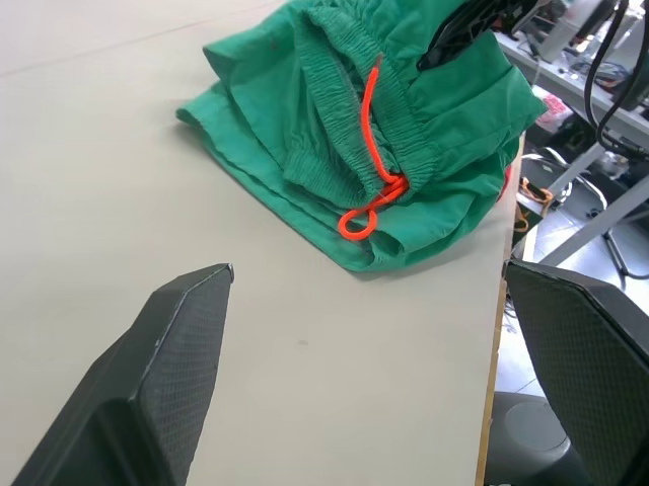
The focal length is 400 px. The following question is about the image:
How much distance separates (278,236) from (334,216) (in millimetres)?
44

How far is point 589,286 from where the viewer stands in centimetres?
7.2

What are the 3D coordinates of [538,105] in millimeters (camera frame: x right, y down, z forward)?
(169, -107, 312)

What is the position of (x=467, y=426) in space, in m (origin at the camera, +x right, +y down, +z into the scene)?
(0.078, 0.100, 0.214)

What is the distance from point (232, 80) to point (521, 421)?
0.40 m

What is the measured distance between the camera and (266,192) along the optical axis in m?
0.28

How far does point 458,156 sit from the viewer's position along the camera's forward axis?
0.984 ft

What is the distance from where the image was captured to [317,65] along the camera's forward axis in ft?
0.95

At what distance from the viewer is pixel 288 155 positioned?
0.965ft

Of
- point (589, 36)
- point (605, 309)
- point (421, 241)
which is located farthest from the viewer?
point (589, 36)

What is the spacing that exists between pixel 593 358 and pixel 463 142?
10.20 inches

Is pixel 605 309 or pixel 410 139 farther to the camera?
pixel 410 139

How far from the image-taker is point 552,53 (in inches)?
35.57

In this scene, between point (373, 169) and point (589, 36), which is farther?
point (589, 36)

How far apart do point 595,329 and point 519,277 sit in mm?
28

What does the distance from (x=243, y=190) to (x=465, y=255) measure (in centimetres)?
18.2

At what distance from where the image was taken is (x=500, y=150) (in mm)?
315

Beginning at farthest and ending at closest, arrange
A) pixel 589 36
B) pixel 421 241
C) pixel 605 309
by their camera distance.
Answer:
pixel 589 36
pixel 421 241
pixel 605 309

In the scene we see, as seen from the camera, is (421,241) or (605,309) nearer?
(605,309)

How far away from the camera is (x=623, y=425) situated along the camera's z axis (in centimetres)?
6.2

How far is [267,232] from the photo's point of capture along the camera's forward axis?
0.862 feet

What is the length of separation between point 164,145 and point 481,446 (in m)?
0.28

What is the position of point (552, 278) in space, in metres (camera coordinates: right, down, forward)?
(0.047, 0.008, 0.081)
